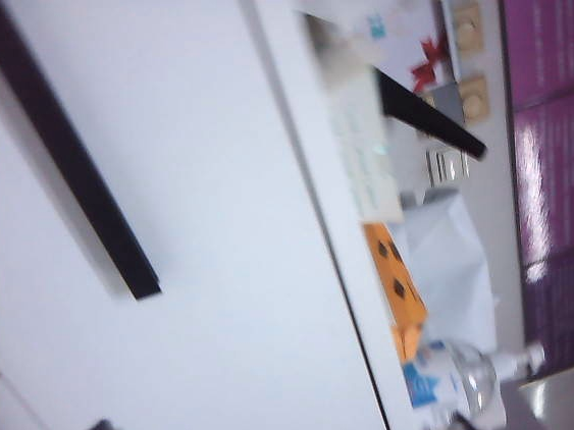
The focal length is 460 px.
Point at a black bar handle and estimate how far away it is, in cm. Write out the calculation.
Pixel: (21, 71)
Edges: (53, 158), (81, 142)
Apparent size = √((81 − 53)² + (158 − 142)²) = 32 px
Actual size ≈ 1.3 cm
Depth = focal length × actual size / apparent size = 460 × 1.3 / 32 = 18.7 cm
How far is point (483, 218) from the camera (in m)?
1.043
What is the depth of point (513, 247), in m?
1.093
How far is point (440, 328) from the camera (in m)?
0.643
